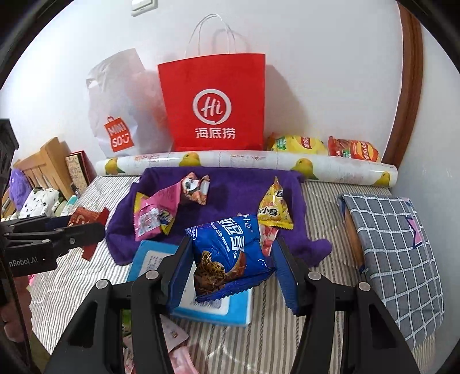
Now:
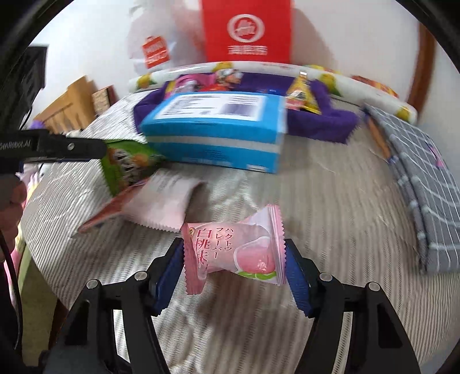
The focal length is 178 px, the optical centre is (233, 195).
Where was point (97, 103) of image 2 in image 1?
[71, 168]
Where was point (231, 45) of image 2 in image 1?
[198, 128]
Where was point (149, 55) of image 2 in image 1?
[113, 137]
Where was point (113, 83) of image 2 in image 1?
[83, 149]
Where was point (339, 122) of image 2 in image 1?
[310, 259]
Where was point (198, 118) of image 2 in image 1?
hidden
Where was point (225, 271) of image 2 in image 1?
out of view
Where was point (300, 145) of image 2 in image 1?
[270, 285]
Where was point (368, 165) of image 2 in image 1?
hidden
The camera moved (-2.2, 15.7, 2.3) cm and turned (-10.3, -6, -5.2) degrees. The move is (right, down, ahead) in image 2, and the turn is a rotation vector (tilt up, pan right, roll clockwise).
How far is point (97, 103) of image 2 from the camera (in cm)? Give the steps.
In image 1: (71, 168)
Lens distortion: too large to triangulate
Estimated depth ≈ 61.4 cm
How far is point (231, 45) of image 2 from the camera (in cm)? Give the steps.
In image 1: (198, 128)
Lens distortion: too large to triangulate
Estimated depth ≈ 33.6 cm
